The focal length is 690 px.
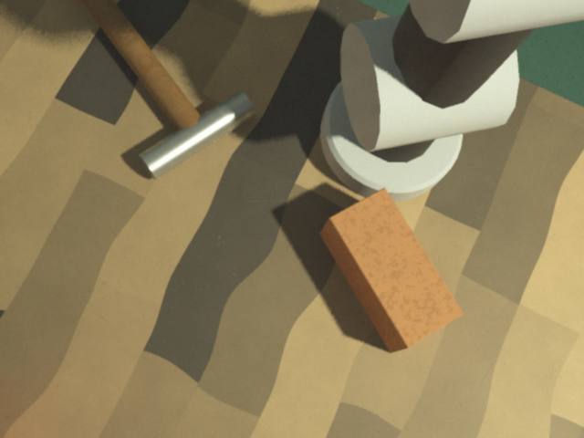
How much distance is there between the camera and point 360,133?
1.804 ft

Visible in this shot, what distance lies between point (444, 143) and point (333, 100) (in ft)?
0.355

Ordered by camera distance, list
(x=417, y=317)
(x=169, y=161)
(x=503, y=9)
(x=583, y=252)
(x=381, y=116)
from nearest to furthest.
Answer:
(x=503, y=9) < (x=381, y=116) < (x=417, y=317) < (x=169, y=161) < (x=583, y=252)

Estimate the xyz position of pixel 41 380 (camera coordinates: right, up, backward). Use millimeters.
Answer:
(-208, -135, -575)

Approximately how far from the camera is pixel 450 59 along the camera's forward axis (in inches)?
16.91

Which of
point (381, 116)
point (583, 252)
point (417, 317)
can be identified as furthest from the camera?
point (583, 252)

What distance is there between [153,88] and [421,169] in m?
0.252

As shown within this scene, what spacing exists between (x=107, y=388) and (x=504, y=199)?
398mm

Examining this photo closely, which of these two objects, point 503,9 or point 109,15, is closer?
point 503,9

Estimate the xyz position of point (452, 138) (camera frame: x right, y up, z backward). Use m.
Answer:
(0.146, 0.074, -0.630)

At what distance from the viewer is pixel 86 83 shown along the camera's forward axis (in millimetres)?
646

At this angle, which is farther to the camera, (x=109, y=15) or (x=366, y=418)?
(x=109, y=15)

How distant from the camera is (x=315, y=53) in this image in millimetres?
677

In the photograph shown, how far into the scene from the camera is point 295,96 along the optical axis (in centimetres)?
66.3

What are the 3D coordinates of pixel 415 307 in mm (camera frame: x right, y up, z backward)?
(100, -71, -561)

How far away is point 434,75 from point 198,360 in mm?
309

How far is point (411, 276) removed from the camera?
0.567m

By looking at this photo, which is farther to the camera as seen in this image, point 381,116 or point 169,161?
point 169,161

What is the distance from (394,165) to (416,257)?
0.093m

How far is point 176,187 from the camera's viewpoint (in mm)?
629

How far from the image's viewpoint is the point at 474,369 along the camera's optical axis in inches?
24.13

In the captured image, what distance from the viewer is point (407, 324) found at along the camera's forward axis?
55.7 cm

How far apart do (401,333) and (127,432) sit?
0.786ft
